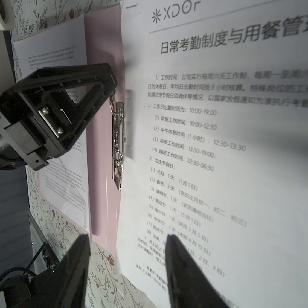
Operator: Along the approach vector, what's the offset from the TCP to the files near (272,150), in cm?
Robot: roughly 3.4 cm
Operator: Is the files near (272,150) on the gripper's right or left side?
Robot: right
